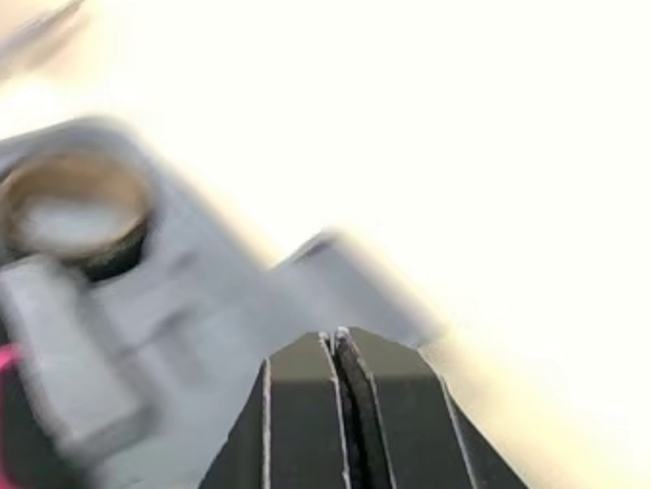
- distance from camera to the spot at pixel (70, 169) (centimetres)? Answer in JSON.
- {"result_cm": 20.8}
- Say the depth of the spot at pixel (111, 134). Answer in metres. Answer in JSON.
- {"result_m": 0.220}
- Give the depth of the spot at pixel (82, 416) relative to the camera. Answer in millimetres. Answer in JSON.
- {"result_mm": 152}
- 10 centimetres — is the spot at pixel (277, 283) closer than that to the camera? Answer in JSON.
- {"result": false}
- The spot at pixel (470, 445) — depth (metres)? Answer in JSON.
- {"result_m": 0.068}
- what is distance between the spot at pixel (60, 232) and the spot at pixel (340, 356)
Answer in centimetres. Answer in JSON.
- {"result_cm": 13.2}
